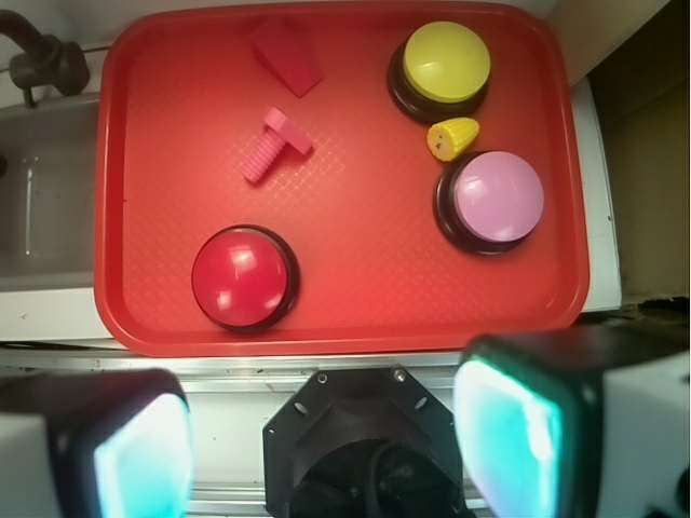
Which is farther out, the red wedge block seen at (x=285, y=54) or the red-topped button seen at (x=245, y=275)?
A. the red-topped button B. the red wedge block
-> B.
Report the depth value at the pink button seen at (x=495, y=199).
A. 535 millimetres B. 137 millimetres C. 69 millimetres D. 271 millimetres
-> D.
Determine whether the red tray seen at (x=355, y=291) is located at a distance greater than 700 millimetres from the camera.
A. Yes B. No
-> B.
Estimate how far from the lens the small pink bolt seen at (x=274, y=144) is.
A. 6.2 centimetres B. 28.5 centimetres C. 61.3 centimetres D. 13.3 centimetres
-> B.
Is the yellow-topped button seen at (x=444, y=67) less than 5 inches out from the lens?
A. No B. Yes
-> A.
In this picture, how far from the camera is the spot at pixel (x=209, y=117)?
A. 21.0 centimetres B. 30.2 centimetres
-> B.
